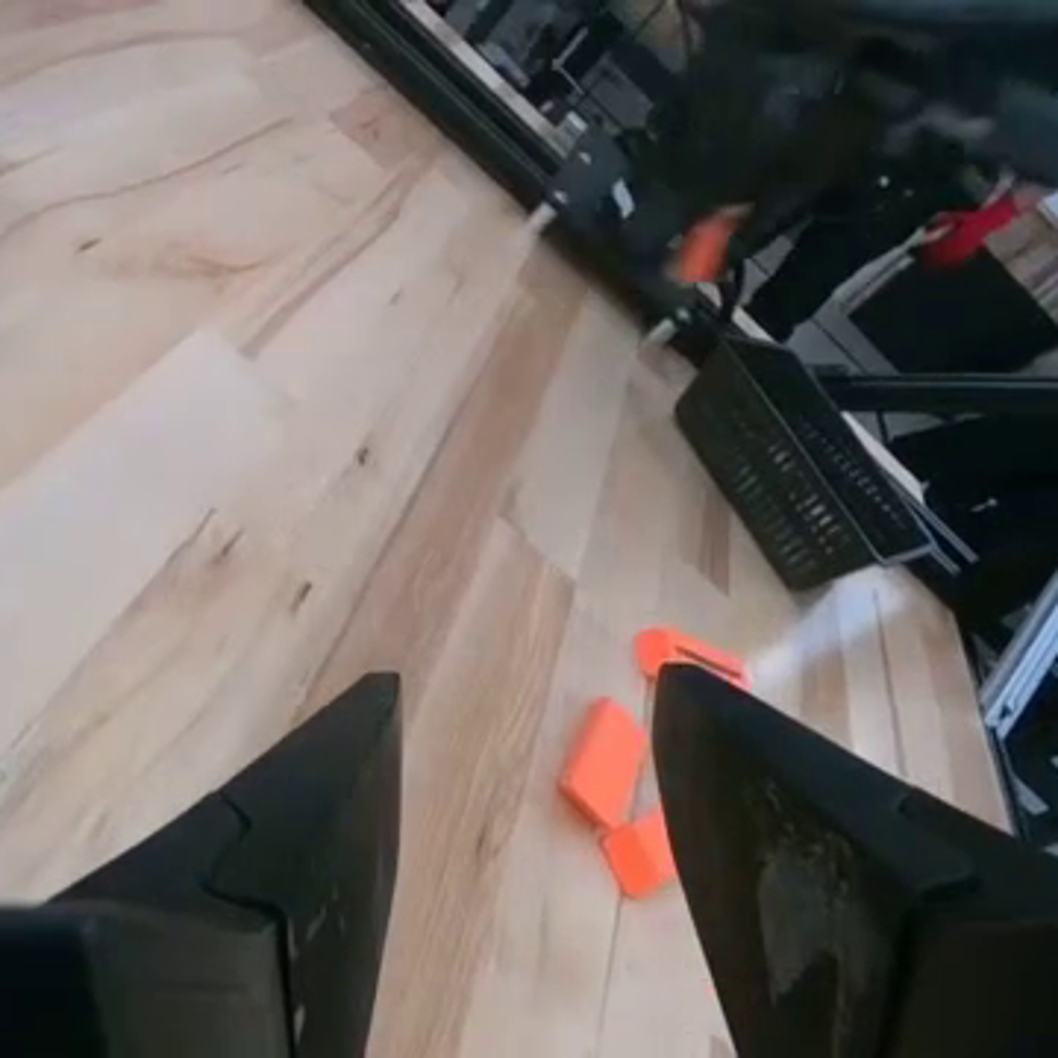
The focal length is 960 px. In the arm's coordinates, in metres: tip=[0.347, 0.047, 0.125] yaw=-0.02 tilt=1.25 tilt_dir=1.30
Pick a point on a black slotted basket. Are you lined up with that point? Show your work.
Black slotted basket: pixel (821, 509)
Going straight down, the gripper lands at: (84, 1047)
Gap right in the picture ≈ 0.293 m
Gap up in the picture ≈ 0.312 m
Picture right, in the arm's axes = (cos(yaw), sin(yaw)) = (cos(-0.02), sin(-0.02)) = (1.000, -0.020)
Picture up, in the arm's axes = (-sin(yaw), cos(yaw)) = (0.020, 1.000)
Move = gap right × picture right + gap up × picture up = 0.293 × (1.000, -0.020) + 0.312 × (0.020, 1.000) = (0.299, 0.306) m
Goal = tip + move = (0.347, 0.047) + (0.299, 0.306) = (0.646, 0.353) m
Distance to move = √(0.299² + 0.306²) = 0.428 m
Lined up (within 0.02 m)? 0.428 ≥ 0.02, so no
